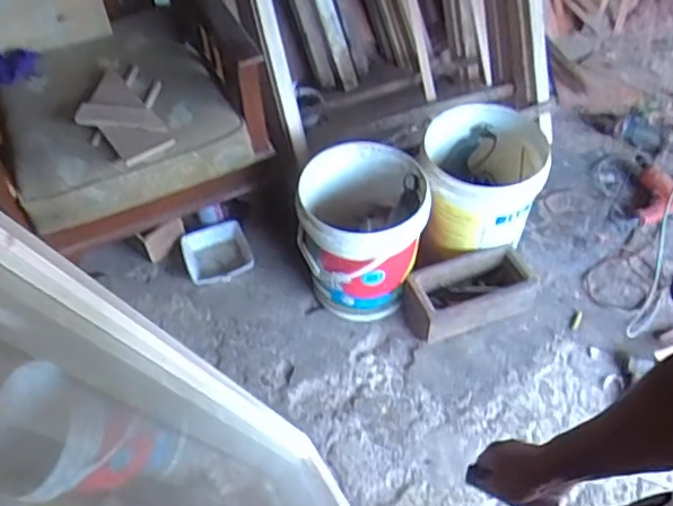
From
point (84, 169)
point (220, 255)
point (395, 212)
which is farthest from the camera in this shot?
point (220, 255)

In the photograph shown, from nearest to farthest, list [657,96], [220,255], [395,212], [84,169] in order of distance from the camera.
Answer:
[84,169]
[395,212]
[220,255]
[657,96]

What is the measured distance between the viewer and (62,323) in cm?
73.0

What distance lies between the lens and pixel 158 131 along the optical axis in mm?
1481

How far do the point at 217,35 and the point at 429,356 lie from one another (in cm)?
95.5

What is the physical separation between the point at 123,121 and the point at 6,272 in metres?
0.907

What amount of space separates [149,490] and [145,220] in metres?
0.700

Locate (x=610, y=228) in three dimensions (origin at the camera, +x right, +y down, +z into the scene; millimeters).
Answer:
(800, -71, 1858)

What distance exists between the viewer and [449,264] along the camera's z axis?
1.626 m

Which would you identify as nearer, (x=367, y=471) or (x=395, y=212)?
(x=367, y=471)

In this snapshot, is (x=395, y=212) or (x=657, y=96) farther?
(x=657, y=96)

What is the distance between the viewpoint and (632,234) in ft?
6.018

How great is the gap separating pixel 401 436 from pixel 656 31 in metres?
1.985

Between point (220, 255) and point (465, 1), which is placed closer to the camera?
point (220, 255)

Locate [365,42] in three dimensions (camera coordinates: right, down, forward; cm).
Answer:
(10.2, -74.5, 225.0)

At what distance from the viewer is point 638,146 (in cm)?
206.0

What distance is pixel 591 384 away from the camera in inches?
60.71

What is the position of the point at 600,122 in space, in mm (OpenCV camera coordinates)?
(895, -443, 2161)

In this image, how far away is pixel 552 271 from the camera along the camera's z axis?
1786 mm

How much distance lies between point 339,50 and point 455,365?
1.218m

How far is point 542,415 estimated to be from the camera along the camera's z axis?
150.3cm

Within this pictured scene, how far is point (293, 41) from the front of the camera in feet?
6.438

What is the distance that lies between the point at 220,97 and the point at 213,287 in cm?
50.8
